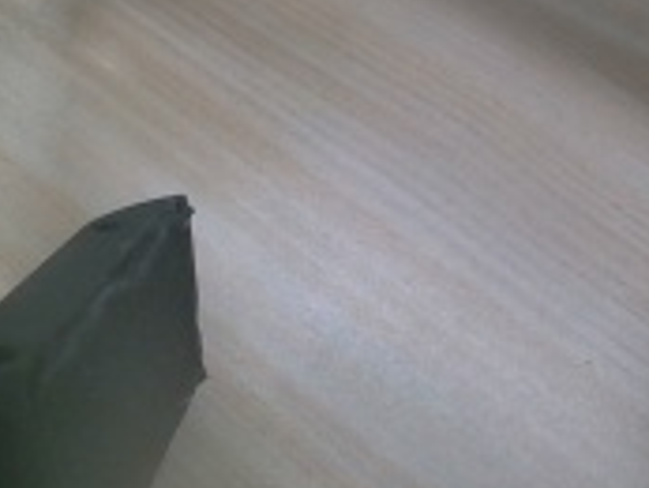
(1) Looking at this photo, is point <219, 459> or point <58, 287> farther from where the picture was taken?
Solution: point <219, 459>
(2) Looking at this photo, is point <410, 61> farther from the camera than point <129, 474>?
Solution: yes
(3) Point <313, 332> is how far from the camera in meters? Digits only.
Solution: 0.124
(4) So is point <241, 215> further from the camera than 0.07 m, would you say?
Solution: yes
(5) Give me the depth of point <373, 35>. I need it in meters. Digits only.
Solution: 0.147
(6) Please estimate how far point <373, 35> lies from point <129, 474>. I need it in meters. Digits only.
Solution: 0.092
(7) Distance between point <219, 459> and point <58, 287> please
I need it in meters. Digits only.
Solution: 0.048
